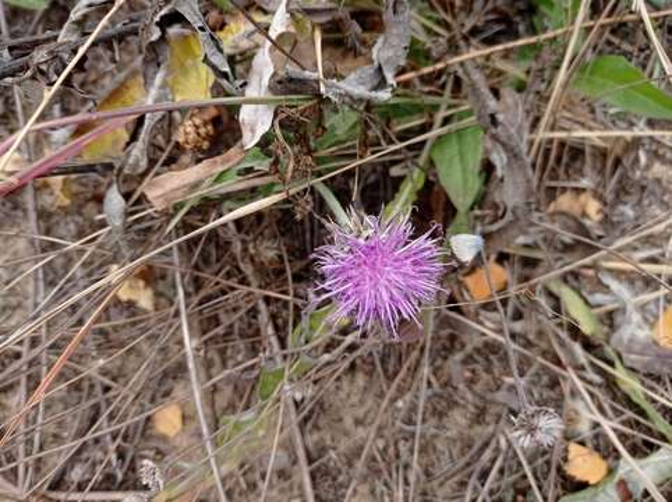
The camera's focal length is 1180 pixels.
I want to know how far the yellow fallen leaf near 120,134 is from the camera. Looks like 16.5 in.
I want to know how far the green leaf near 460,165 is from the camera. Looks like 16.6 in.
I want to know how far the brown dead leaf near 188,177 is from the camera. Looks like 15.5 in.
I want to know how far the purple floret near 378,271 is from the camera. Looks like 14.3 in.
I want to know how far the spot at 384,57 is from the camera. Looks like 15.1 in.
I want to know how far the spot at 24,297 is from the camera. Looks like 17.4 in.
